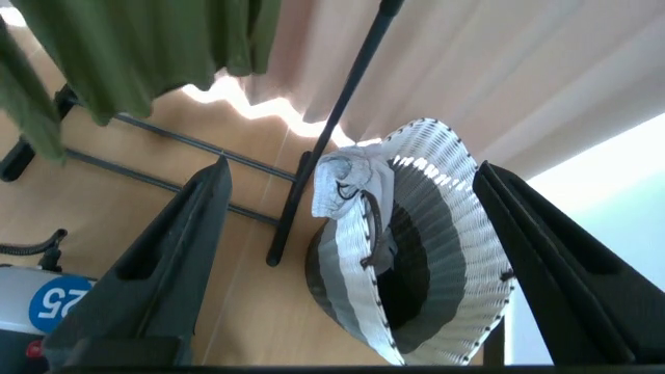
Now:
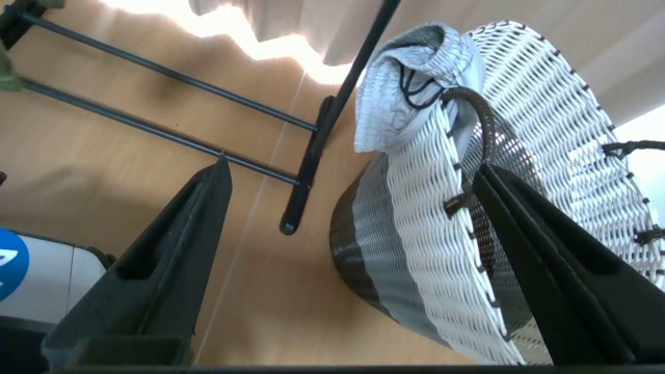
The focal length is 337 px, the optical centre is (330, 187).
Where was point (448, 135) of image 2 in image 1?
[363, 217]
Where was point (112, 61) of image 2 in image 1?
[135, 131]
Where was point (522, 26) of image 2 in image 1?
[435, 121]
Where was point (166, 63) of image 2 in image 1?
[176, 129]
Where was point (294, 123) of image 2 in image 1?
[278, 175]
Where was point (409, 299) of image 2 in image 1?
[352, 319]
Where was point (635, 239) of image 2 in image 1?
[500, 277]
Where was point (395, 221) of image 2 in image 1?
[340, 265]
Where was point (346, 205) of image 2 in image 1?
[315, 246]
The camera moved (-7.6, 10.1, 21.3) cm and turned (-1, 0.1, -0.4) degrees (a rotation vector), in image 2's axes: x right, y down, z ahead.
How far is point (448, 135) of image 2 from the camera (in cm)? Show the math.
In image 1: (363, 217)
Lens distortion: small
Corrected for the turn = (363, 217) rotated by (1, -0.1, 0.4) degrees = (362, 211)
Parallax in x = 362 - 448 = -86 px
Pixels from centre = 362 - 330 = 32 px
Depth = (focal length * move right - pixels from centre * move ahead) / parallax = (337 * (-7.6) - 32 * 21.3) / (-86) = (-2561.2 - 681.6) / (-86) = -3242.8 / (-86) = 37.7 cm
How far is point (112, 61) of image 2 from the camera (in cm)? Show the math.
In image 1: (135, 131)
Lens distortion: small
Corrected for the turn = (135, 131) rotated by (1, -0.1, 0.4) degrees = (134, 124)
Parallax in y = 124 - 61 = 63 px
Pixels from centre = 124 - 187 = -63 px
Depth = (focal length * move down - pixels from centre * move ahead) / parallax = (337 * 10.1 - (-63) * 21.3) / 63 = (3403.7 - (-1341.9)) / 63 = 4745.6 / 63 = 75.3 cm
